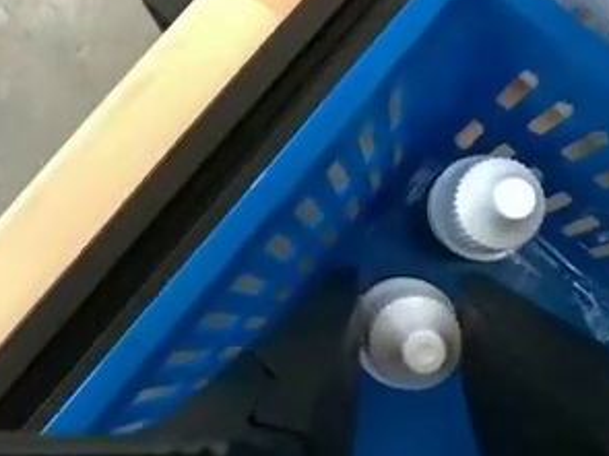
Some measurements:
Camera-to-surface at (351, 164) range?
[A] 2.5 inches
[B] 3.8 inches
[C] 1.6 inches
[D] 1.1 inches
B
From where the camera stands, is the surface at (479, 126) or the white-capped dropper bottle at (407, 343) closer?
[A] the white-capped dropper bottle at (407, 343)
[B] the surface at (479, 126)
A
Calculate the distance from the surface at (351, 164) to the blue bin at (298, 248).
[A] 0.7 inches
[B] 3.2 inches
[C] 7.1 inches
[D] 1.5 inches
A
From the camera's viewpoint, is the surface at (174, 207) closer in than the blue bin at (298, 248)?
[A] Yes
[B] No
B
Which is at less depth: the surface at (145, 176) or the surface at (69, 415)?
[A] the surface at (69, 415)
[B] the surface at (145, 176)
A
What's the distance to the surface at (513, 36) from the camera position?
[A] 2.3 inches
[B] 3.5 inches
B
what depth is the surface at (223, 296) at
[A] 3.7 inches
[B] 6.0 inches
A
